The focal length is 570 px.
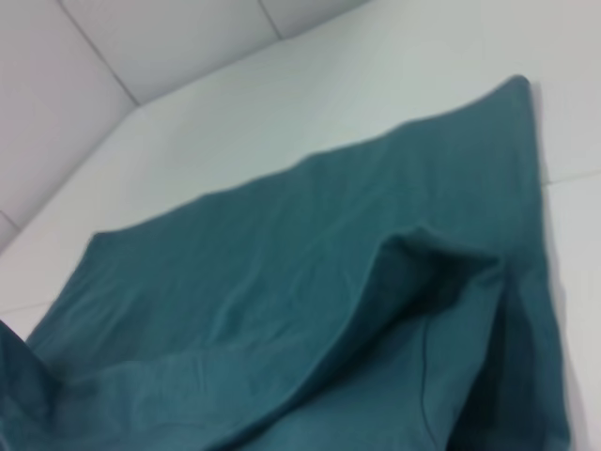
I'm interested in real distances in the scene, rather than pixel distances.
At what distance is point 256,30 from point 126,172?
0.35 m

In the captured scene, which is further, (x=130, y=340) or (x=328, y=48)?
(x=328, y=48)

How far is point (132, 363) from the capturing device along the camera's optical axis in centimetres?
45.9

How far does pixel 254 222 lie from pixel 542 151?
0.26 metres

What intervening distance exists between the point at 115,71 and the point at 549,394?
1140 millimetres

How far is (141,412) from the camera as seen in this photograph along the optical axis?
403 mm

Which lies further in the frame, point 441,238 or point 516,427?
point 441,238

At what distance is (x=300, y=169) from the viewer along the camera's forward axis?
57.8 centimetres

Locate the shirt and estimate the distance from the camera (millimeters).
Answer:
(282, 281), 439 millimeters

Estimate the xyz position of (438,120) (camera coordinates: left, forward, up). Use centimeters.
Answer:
(-11.7, 50.6, 9.5)

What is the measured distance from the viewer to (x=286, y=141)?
2.159ft

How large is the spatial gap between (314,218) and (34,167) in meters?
0.75

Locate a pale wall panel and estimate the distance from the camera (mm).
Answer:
(140, 47), 1132 mm

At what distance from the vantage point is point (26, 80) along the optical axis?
104.8 centimetres

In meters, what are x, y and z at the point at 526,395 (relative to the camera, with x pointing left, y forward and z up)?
(-0.101, 0.263, -0.076)

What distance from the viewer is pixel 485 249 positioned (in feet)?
1.14

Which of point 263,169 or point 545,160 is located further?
point 263,169

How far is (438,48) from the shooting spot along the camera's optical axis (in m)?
0.63

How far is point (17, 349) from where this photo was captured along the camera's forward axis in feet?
1.62
